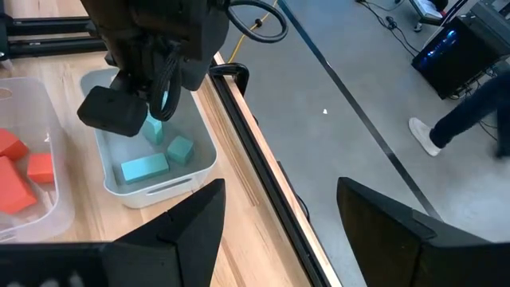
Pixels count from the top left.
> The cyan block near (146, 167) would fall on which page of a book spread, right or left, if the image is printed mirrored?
Right
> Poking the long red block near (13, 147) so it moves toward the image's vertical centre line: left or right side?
Left
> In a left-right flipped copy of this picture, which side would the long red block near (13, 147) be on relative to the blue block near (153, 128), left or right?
Right
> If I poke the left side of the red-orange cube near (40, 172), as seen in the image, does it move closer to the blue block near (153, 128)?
Yes
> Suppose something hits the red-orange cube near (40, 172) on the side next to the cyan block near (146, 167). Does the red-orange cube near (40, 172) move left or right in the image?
Left
